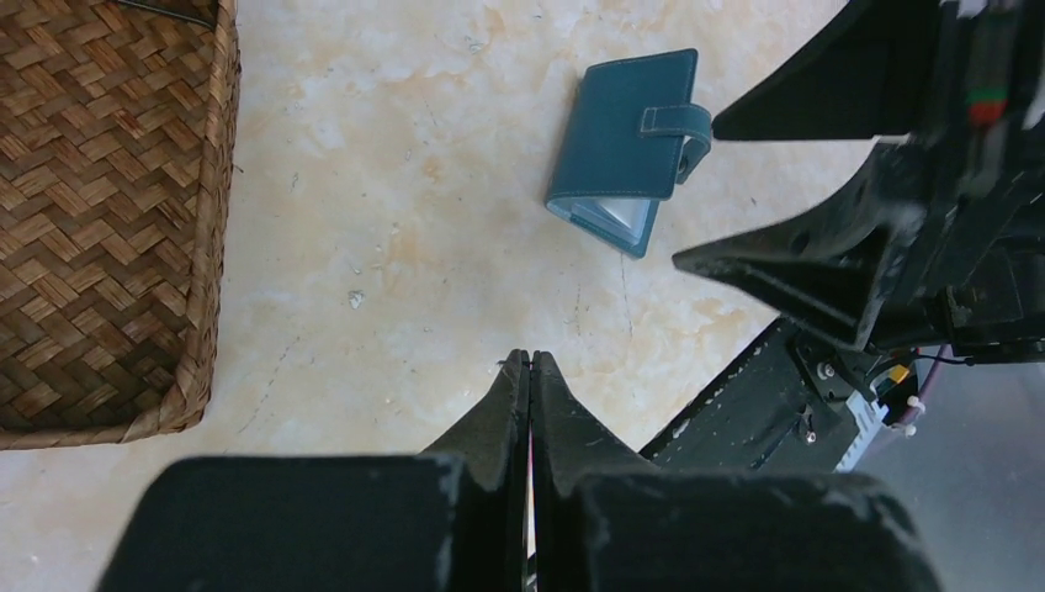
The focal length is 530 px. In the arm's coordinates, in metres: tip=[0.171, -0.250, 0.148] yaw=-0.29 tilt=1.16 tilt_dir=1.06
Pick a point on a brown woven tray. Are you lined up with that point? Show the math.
Brown woven tray: at (117, 74)
Going straight down, the gripper lands at: (410, 393)
Gap right in the picture ≈ -0.140 m
Gap up in the picture ≈ 0.133 m
Picture right, in the arm's axes = (cos(yaw), sin(yaw)) = (cos(-0.29), sin(-0.29)) = (0.958, -0.286)
Picture up, in the arm's axes = (-sin(yaw), cos(yaw)) = (0.286, 0.958)
Move = gap right * picture right + gap up * picture up = -0.140 * (0.958, -0.286) + 0.133 * (0.286, 0.958) = (-0.096, 0.167) m
Goal = tip + move = (0.171, -0.250) + (-0.096, 0.167) = (0.075, -0.083) m
Distance to move = sqrt((-0.096)^2 + 0.167^2) = 0.193 m
Lined up (within 0.02 m)? 0.193 >= 0.02, so no
